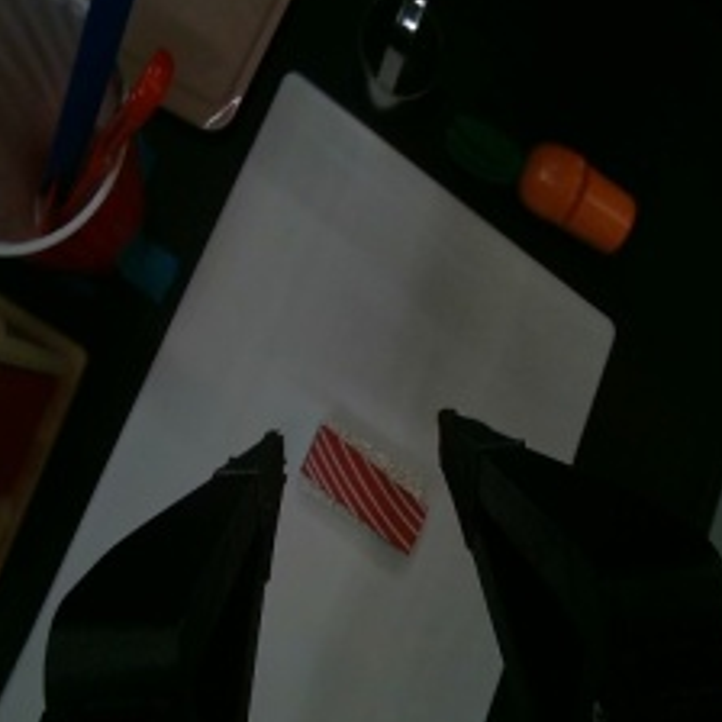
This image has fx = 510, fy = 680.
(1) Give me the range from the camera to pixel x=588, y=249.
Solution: 34.0 centimeters
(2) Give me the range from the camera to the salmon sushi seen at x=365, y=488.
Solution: 29.1 centimeters
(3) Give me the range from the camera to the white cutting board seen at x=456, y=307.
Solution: 32.4 centimeters
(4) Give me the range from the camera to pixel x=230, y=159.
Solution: 31.2 centimeters
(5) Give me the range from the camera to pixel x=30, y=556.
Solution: 29.0 centimeters
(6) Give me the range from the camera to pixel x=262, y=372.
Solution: 30.8 centimeters
